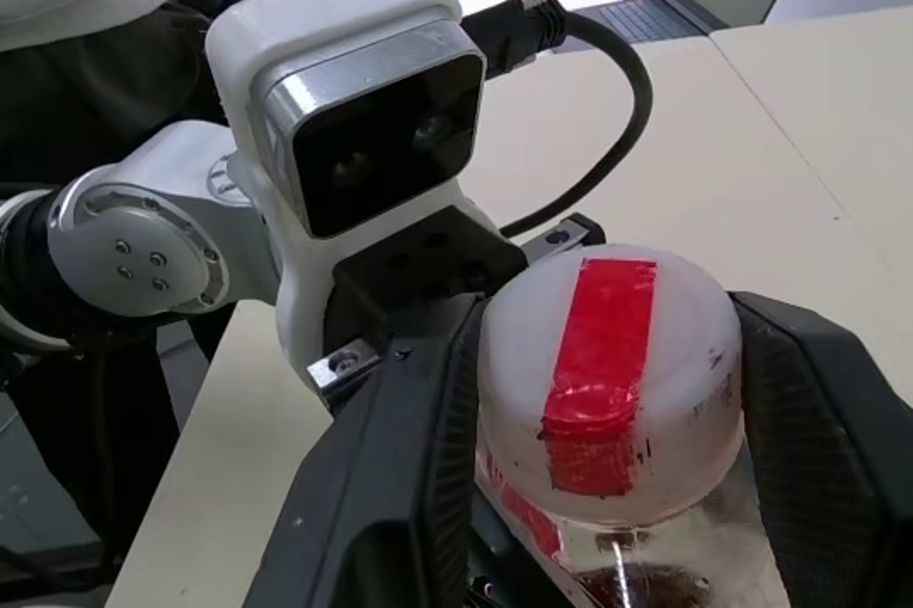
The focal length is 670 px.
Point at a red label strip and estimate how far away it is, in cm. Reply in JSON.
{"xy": [591, 402], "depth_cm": 8.4}
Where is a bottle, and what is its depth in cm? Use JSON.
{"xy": [615, 464], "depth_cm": 8.5}
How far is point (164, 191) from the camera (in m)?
0.215
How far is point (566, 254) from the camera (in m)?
0.107
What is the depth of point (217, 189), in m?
0.212
